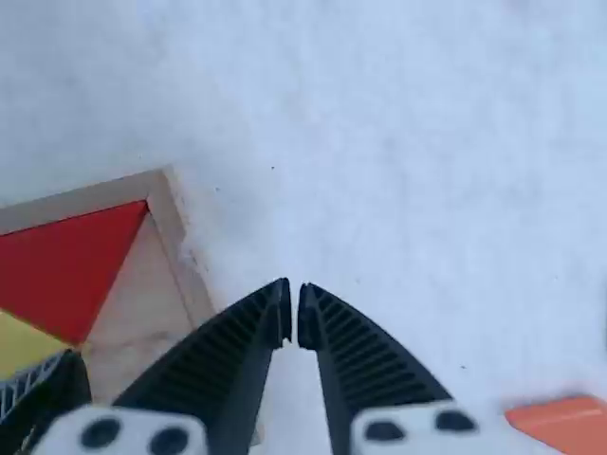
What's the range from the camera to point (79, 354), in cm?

17 centimeters

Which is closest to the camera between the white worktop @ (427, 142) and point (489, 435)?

point (489, 435)

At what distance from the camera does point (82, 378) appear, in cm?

16 centimeters

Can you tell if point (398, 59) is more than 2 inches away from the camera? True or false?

true

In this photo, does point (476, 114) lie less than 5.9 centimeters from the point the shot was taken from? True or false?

false

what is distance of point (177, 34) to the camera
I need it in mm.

135 millimeters

